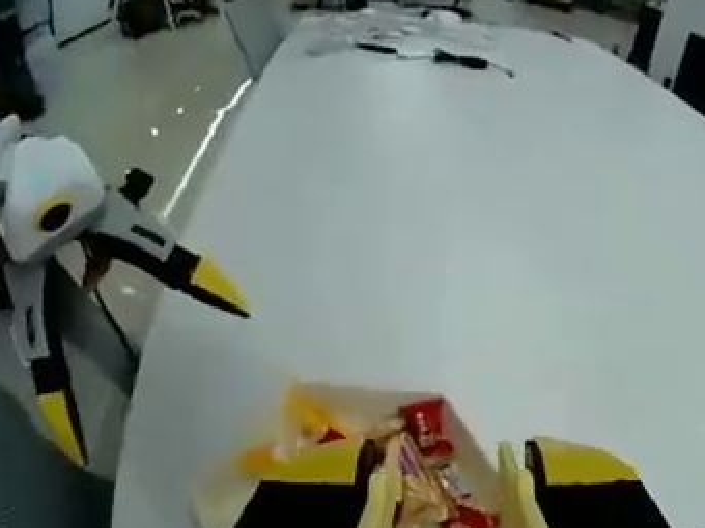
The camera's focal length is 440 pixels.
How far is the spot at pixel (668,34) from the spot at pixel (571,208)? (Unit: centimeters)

It comes to 291.4 cm.

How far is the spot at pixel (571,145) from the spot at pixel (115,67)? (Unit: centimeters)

It comes to 489.0 cm.

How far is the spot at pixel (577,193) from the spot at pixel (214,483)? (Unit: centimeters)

It comes to 58.1 cm.

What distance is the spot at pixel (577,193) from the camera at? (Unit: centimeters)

About 56.9 cm.

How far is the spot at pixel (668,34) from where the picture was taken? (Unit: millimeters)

It's 2165 mm away.

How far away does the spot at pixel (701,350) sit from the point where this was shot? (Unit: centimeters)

35.0 cm, roughly.

